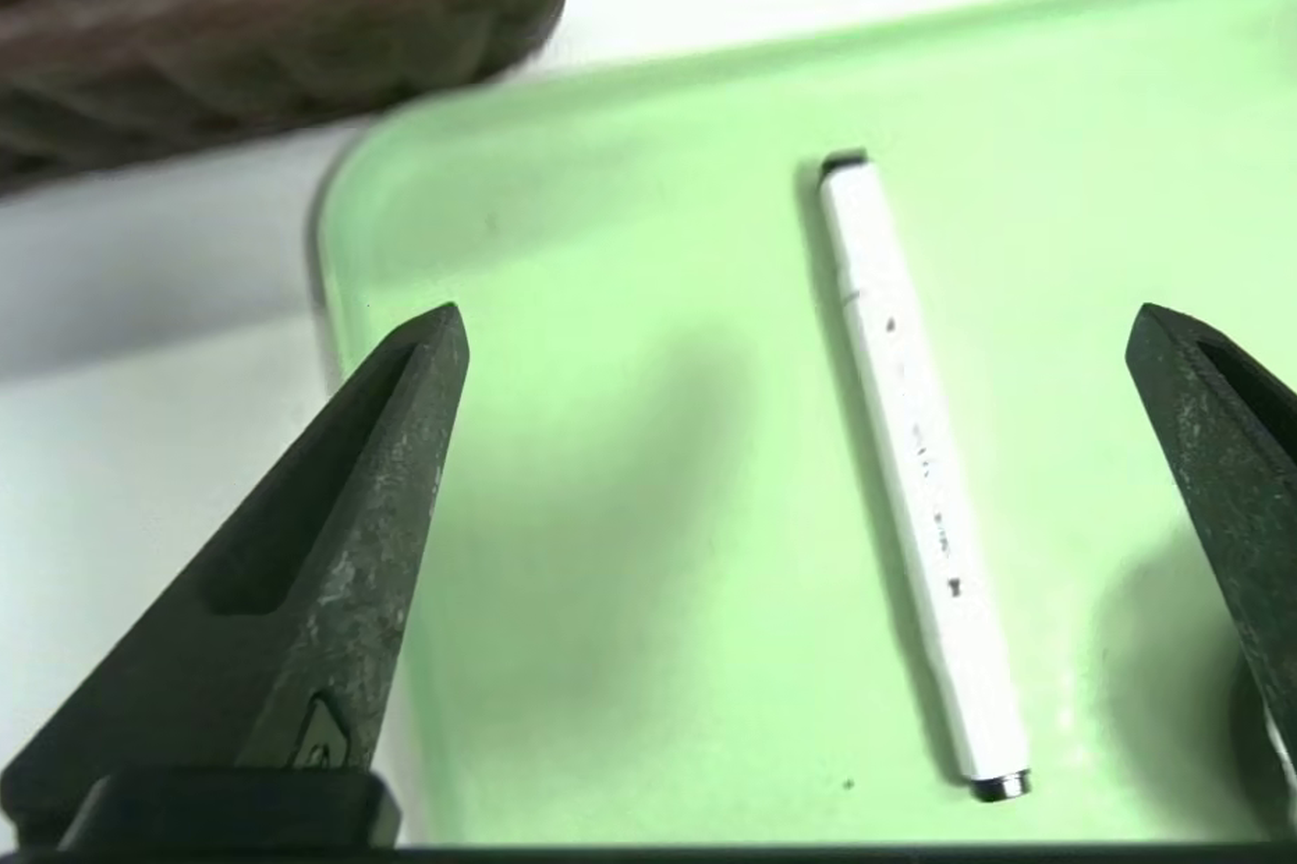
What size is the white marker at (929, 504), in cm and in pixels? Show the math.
Physical size ≈ 15.4 cm
Edge pixels: (842, 154), (1004, 799)
Size in pixels = √((1004 - 842)² + (799 - 154)²) = 665 px
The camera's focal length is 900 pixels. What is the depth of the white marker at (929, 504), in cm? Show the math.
Distance = focal length · physical size / size in pixels = 900 · 15.4 / 665 = 20.8 cm
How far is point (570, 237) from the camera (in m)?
0.227
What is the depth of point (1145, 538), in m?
0.222
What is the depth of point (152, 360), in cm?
21.4
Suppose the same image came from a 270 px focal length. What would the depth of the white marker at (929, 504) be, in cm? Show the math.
Distance = focal length · physical size / size in pixels = 270 · 15.4 / 665 = 6.3 cm
